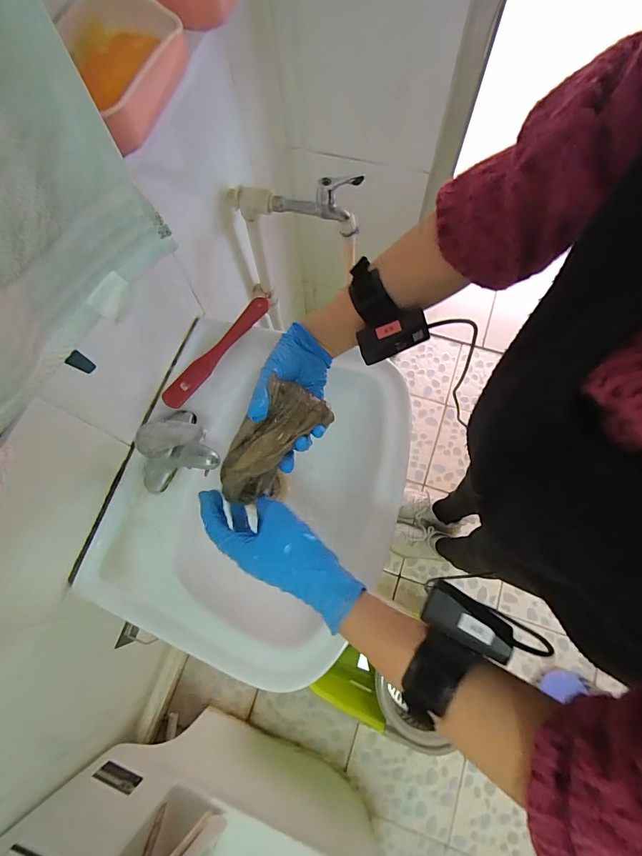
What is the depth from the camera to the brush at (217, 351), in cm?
63.6
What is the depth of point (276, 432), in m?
0.399
